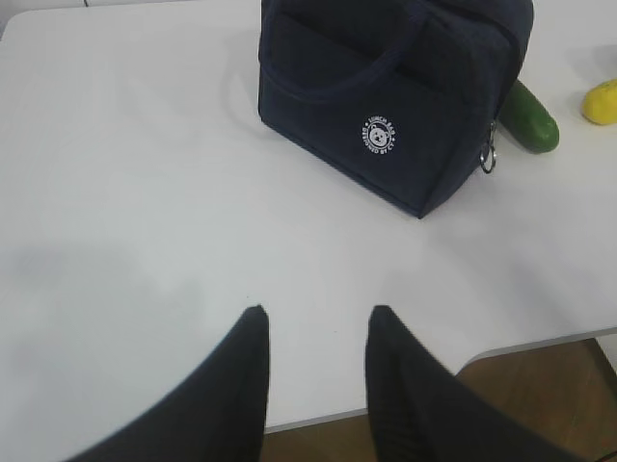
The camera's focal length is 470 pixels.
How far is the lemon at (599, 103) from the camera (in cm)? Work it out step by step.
Physical span ≈ 4.3 cm
Endpoints: (599, 85), (599, 123)
Span in pixels = 123 − 85 = 38 px
Distance = focal length × physical span / span in pixels = 470 × 4.3 / 38 = 53.2 cm
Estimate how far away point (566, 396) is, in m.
1.048
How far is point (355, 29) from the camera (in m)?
0.371
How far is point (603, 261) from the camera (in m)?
0.427
